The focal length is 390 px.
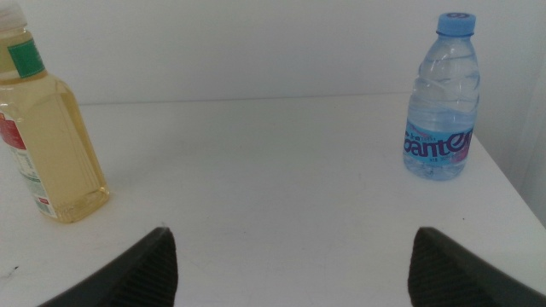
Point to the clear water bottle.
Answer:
(439, 98)

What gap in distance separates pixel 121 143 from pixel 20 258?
0.667ft

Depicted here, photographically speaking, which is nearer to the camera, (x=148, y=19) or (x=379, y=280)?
(x=379, y=280)

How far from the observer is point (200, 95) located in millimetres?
645

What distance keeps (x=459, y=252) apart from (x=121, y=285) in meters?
0.080

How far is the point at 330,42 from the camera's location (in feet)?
1.903

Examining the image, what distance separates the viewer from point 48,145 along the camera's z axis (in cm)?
34.4

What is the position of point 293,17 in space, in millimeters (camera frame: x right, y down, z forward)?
(31, -197, 563)

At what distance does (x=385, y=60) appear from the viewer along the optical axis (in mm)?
592

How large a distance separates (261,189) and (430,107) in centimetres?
19.0

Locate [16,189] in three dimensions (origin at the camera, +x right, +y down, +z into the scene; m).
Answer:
(-0.290, 0.042, 0.439)

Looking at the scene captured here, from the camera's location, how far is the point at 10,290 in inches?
12.50

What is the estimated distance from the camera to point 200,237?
1.184 feet

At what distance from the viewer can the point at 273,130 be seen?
1.758ft

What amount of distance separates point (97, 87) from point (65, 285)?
16.20 inches

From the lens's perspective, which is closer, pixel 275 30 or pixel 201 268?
pixel 201 268

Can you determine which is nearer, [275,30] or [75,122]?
[75,122]

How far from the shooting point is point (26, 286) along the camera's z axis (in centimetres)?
32.0
